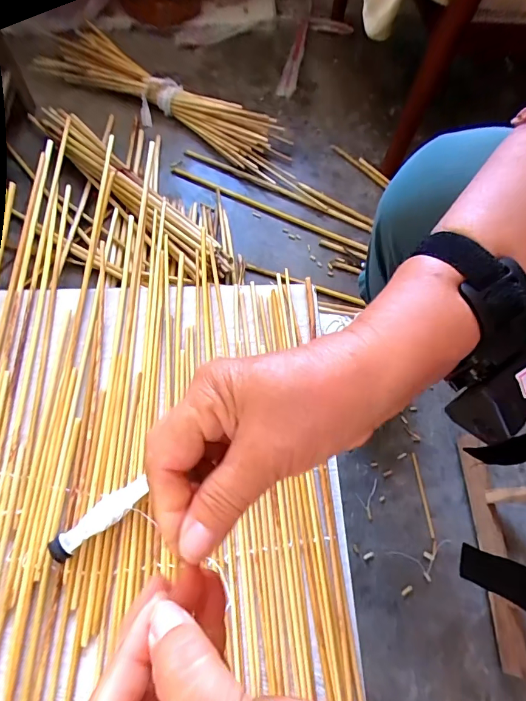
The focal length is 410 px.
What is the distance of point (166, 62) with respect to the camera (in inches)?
39.92

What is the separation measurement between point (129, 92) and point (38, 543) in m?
0.983

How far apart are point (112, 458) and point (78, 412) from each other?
2.11 inches

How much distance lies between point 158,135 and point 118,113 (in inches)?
5.39

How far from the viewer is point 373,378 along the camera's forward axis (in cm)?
17.5

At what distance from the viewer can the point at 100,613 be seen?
1.043 ft

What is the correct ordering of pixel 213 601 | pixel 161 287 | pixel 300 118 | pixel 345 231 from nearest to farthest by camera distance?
1. pixel 213 601
2. pixel 161 287
3. pixel 345 231
4. pixel 300 118

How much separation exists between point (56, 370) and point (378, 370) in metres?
0.322

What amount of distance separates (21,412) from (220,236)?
0.561 metres

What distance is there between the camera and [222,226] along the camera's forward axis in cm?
86.0

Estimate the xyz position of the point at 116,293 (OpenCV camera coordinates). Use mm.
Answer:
(-152, -59, 425)

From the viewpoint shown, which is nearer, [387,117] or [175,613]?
[175,613]

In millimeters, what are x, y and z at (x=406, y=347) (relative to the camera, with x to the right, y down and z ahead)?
(64, -1, 182)

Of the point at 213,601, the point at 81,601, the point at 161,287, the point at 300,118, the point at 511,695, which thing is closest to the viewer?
the point at 213,601

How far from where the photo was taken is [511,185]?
0.703 ft

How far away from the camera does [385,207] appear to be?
0.356 metres

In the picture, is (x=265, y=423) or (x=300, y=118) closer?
(x=265, y=423)

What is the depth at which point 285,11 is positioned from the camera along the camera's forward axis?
1.258 m

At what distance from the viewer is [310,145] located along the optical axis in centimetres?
96.5

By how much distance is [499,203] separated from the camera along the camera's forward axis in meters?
0.211

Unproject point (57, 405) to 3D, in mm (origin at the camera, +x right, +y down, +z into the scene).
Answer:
(-188, 50, 374)

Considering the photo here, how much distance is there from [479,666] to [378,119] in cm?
118.5

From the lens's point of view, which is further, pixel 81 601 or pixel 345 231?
pixel 345 231
